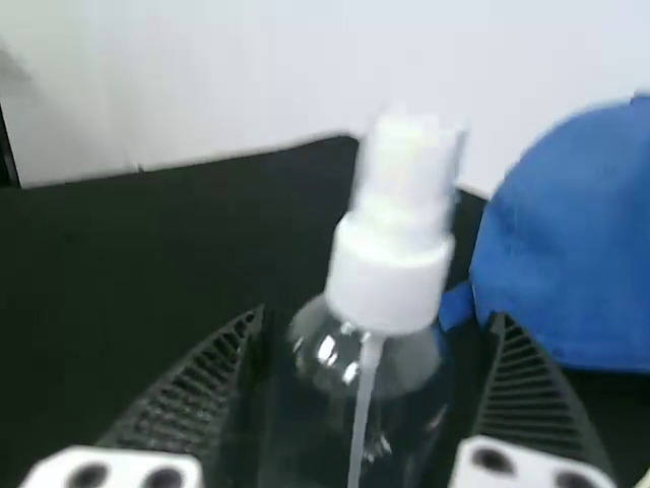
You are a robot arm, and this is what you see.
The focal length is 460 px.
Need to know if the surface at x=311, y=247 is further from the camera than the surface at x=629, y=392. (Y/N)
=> Y
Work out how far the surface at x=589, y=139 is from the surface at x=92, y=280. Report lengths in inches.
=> 10.4 in
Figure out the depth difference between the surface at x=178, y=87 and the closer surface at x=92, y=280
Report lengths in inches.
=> 22.8 in
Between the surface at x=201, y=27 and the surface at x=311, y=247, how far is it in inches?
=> 21.7 in
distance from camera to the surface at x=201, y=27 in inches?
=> 28.0 in
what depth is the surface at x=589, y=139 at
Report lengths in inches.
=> 8.6 in
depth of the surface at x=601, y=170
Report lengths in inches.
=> 8.0 in
